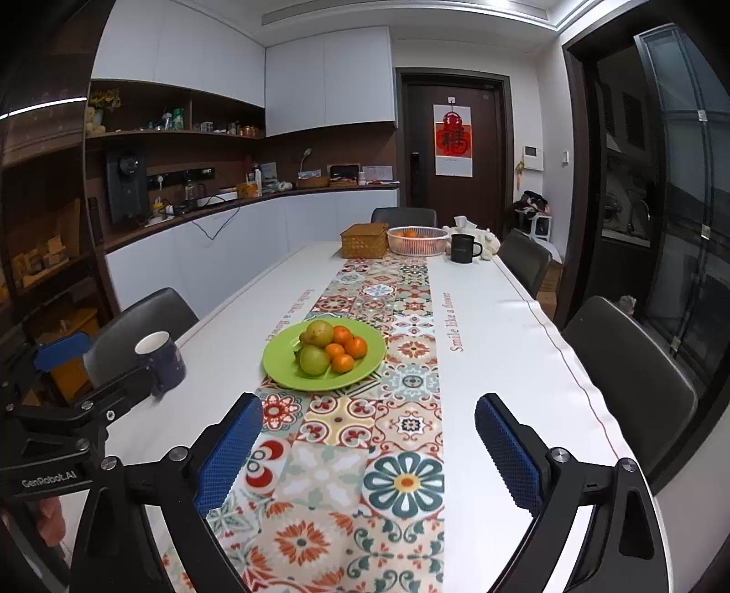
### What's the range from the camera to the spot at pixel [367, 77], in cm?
150.8 cm

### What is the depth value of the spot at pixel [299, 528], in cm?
22.5 cm

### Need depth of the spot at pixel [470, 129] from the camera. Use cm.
196.1 cm

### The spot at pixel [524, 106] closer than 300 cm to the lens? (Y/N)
Y

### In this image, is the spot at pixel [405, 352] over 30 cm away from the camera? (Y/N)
Y

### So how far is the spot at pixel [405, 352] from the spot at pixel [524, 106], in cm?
245.8 cm

